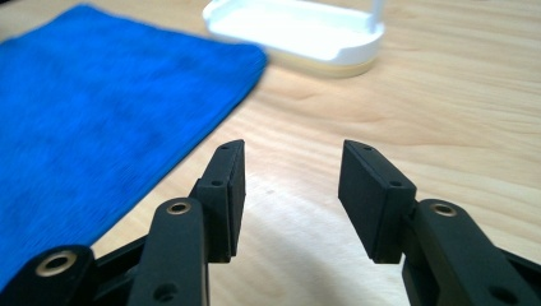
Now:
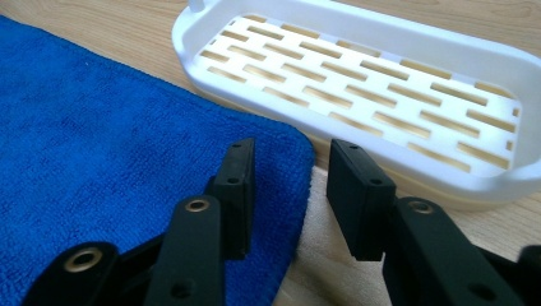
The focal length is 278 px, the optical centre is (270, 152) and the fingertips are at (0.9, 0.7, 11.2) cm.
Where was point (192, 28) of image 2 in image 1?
[214, 9]
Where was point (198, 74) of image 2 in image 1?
[214, 28]
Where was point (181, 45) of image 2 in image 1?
[209, 15]
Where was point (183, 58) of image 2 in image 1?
[208, 20]
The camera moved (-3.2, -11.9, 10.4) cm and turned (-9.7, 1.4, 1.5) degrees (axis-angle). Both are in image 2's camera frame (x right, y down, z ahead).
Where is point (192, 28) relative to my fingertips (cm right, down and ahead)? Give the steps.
Same point in image 1: (214, 9)
Lens distortion: small
With the camera's turn undone = (214, 9) rotated by (9.7, -1.4, -1.5) degrees = (195, -56)
Disparity in y = -56 - 28 = -84 px
Pixels from centre = -56 - 152 = -208 px
Depth = (focal length * move down - pixels from centre * move ahead) / disparity = (278 * (-11.9) - (-208) * 10.4) / (-84) = (-3308.2 - (-2163.2)) / (-84) = -1145 / (-84) = 13.6 cm
Right of the camera = (x - centre x) * depth / focal length = (192 - 270) * 13.6 / 278 = -3.8 cm
Down from the camera = (y - centre y) * depth / focal length = (28 - 152) * 13.6 / 278 = -6.1 cm
From the fingertips = (right, down, depth) - fingertips = (-3.8, -6.1, 13.6) - (0.9, 0.7, 11.2) = (-4.7, -6.8, 2.4) cm
Between the fingers? no
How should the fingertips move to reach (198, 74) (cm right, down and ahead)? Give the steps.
Same point in image 1: (214, 28)
Lens distortion: small
With the camera's turn undone = (214, 28) rotated by (9.7, -1.4, -1.5) degrees = (197, -33)
Disparity in y = -33 - 74 = -107 px
Pixels from centre = -33 - 152 = -185 px
Depth = (focal length * move down - pixels from centre * move ahead) / disparity = (278 * (-11.9) - (-185) * 10.4) / (-107) = (-3308.2 - (-1924)) / (-107) = -1384.2 / (-107) = 12.9 cm
Right of the camera = (x - centre x) * depth / focal length = (198 - 270) * 12.9 / 278 = -3.3 cm
Down from the camera = (y - centre y) * depth / focal length = (74 - 152) * 12.9 / 278 = -3.6 cm
From the fingertips = (right, down, depth) - fingertips = (-3.3, -3.6, 12.9) - (0.9, 0.7, 11.2) = (-4.2, -4.3, 1.7) cm
Between the fingers? no
